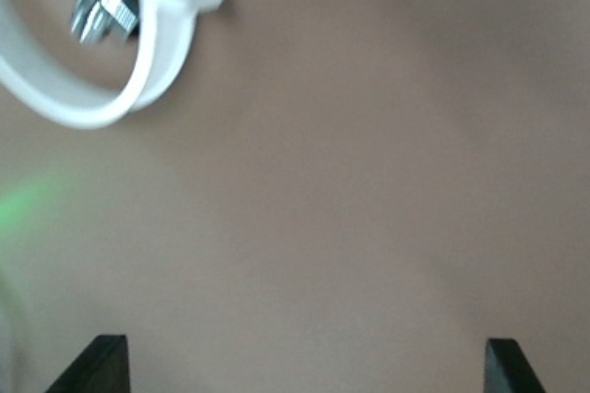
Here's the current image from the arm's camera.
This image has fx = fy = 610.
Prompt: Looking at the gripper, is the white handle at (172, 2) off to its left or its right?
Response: left

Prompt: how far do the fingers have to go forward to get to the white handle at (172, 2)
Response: 3.7 in

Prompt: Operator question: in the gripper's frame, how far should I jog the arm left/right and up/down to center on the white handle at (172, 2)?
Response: left by 2.4 in and up by 4.4 in

